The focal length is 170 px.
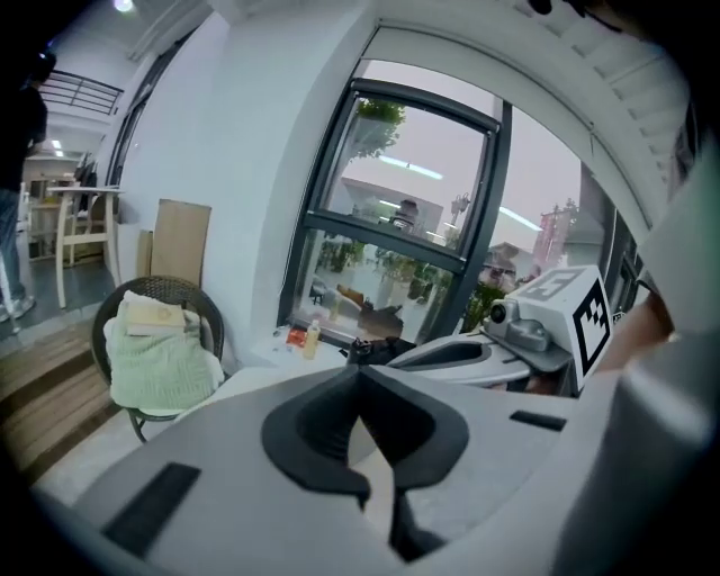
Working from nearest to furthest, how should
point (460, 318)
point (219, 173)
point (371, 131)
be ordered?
point (219, 173) → point (371, 131) → point (460, 318)

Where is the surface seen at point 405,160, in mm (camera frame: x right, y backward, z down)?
(250, -759, -651)

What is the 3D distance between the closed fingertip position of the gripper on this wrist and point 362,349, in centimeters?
65.3

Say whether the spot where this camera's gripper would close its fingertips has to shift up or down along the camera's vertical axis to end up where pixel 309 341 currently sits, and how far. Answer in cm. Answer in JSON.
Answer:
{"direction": "down", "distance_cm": 22.2}

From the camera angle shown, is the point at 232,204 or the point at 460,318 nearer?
the point at 232,204

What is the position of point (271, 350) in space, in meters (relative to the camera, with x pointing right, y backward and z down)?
(-0.436, -0.774, 0.336)

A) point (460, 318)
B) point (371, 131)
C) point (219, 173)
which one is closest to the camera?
point (219, 173)

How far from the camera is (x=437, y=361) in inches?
5.30

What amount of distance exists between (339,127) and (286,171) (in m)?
0.441

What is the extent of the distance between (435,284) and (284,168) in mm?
954

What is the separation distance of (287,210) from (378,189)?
0.469 meters

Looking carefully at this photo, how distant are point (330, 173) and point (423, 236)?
0.593 m

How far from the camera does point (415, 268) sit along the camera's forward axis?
942 mm

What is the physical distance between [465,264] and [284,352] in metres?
1.031

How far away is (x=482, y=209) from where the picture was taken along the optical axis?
71.3cm

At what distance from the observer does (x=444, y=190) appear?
0.763 metres

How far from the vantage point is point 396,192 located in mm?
806

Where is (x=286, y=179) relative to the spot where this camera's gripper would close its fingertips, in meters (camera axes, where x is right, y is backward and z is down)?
(-0.300, -0.489, -0.481)

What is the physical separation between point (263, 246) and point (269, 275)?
0.152 m

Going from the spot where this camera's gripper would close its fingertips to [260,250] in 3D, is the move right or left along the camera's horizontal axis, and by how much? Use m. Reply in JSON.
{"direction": "left", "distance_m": 0.397}

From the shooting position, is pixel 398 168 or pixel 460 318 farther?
pixel 460 318

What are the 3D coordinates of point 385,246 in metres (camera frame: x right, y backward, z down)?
(0.136, -0.828, -0.186)

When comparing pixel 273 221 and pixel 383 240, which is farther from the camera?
pixel 383 240

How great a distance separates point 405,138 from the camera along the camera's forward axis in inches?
28.63

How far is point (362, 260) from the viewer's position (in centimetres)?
98.0

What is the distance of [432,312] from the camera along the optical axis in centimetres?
97.5

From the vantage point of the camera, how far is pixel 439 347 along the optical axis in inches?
5.32
